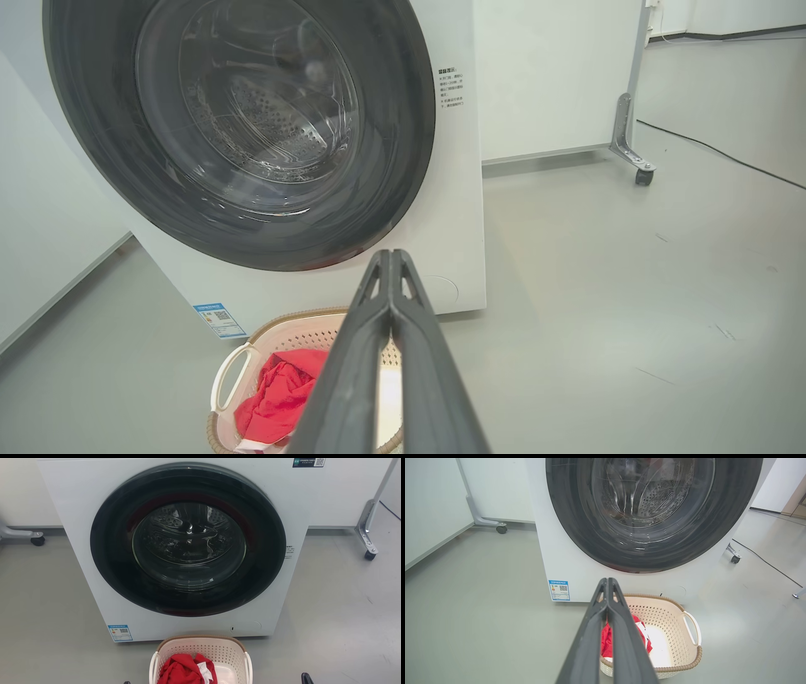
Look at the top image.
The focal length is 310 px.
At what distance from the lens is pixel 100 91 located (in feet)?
1.25

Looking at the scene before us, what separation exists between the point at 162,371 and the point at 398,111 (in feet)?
2.61

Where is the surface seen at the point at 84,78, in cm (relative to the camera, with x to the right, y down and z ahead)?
(-40.3, -22.0, 36.8)

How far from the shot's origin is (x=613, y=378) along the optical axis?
47.9cm

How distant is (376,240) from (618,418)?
43.8cm

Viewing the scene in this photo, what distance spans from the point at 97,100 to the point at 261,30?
237mm

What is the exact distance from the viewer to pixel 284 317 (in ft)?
1.81

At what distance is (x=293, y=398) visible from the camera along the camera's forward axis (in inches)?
18.02

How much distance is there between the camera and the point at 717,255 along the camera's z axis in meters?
0.63

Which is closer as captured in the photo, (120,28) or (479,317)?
(120,28)

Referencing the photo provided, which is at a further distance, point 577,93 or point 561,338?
point 577,93

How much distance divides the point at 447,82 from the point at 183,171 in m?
0.41

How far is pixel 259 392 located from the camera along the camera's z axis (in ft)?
1.57

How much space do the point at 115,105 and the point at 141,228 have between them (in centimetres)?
21.4

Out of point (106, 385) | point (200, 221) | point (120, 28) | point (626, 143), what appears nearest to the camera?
point (120, 28)

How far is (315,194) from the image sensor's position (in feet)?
1.60

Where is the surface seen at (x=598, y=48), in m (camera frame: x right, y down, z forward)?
(0.565, -0.592, 0.872)

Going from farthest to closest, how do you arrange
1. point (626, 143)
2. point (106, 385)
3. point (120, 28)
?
point (626, 143) → point (106, 385) → point (120, 28)

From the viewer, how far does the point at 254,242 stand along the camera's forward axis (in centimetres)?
50.6

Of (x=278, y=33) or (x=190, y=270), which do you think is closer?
(x=278, y=33)

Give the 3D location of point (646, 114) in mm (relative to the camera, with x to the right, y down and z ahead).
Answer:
(1061, -606, 1322)

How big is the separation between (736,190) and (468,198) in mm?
855

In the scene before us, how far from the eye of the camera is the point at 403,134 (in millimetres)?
408
